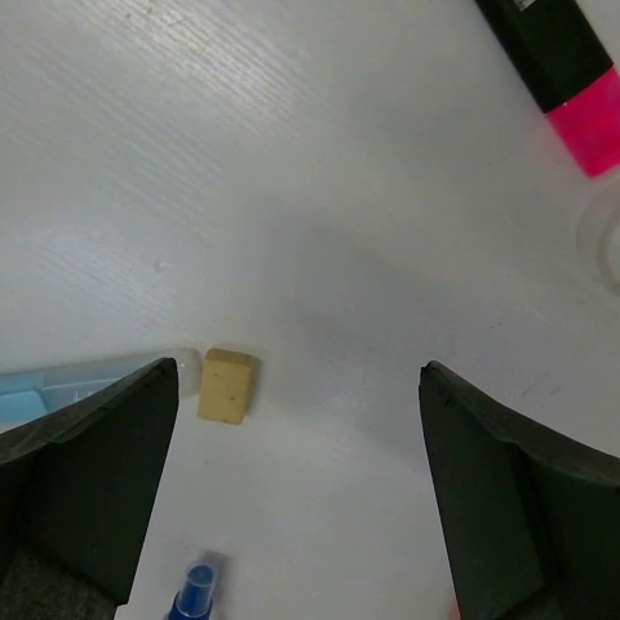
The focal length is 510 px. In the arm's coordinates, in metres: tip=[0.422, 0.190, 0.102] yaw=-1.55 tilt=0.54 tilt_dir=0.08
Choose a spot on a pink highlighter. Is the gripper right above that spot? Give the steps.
Pink highlighter: pixel (553, 45)
Spot straight below the gripper: (311, 288)
Offset right in the image ≈ 0.088 m
Offset up in the image ≈ 0.096 m
Image right, in the arm's axes = (cos(yaw), sin(yaw)) = (cos(-1.55), sin(-1.55)) = (0.021, -1.000)
Image up, in the arm's axes = (-sin(yaw), cos(yaw)) = (1.000, 0.021)
Move = offset right × image right + offset up × image up = 0.088 × (0.021, -1.000) + 0.096 × (1.000, 0.021) = (0.098, -0.086) m
Target = tip + move = (0.422, 0.190) + (0.098, -0.086) = (0.520, 0.104) m
Length of the move = √(0.098² + (-0.086)²) = 0.130 m
Lined up (within 0.02 m)? 0.130 ≥ 0.02, so no
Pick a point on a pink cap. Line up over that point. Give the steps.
Pink cap: pixel (602, 125)
Spot straight below the gripper: (311, 288)
Offset right in the image ≈ 0.109 m
Offset up in the image ≈ 0.070 m
Image right, in the arm's axes = (cos(yaw), sin(yaw)) = (cos(-1.55), sin(-1.55)) = (0.021, -1.000)
Image up, in the arm's axes = (-sin(yaw), cos(yaw)) = (1.000, 0.021)
Move = offset right × image right + offset up × image up = 0.109 × (0.021, -1.000) + 0.070 × (1.000, 0.021) = (0.072, -0.108) m
Target = tip + move = (0.422, 0.190) + (0.072, -0.108) = (0.494, 0.082) m
Length of the move = √(0.072² + (-0.108)²) = 0.130 m
Lined up to begin with (within 0.02 m)? 0.130 ≥ 0.02, so no
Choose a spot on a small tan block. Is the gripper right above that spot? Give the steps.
Small tan block: pixel (229, 368)
Spot straight below the gripper: (311, 288)
Offset right in the image ≈ -0.038 m
Offset up in the image ≈ -0.035 m
Image right, in the arm's axes = (cos(yaw), sin(yaw)) = (cos(-1.55), sin(-1.55)) = (0.021, -1.000)
Image up, in the arm's axes = (-sin(yaw), cos(yaw)) = (1.000, 0.021)
Move = offset right × image right + offset up × image up = -0.038 × (0.021, -1.000) + (-0.035) × (1.000, 0.021) = (-0.036, 0.037) m
Target = tip + move = (0.422, 0.190) + (-0.036, 0.037) = (0.386, 0.227) m
Length of the move = √((-0.036)² + 0.037²) = 0.052 m
Lined up (within 0.02 m)? 0.052 ≥ 0.02, so no
